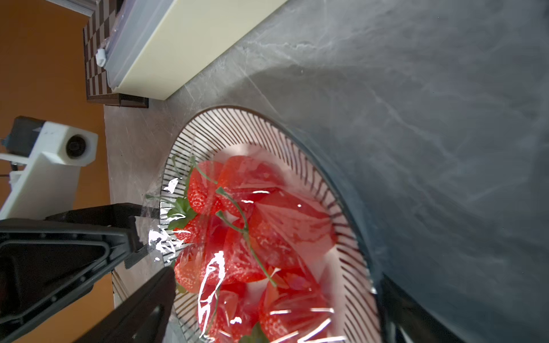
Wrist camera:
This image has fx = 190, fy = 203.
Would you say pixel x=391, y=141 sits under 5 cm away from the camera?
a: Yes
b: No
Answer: b: No
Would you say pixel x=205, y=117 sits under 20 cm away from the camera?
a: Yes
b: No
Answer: a: Yes
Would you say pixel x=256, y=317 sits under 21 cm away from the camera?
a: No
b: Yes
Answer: b: Yes
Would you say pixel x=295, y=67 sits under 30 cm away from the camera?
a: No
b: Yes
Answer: b: Yes
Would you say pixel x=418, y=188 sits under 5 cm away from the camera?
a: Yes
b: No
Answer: b: No
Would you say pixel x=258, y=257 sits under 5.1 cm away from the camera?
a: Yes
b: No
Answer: b: No
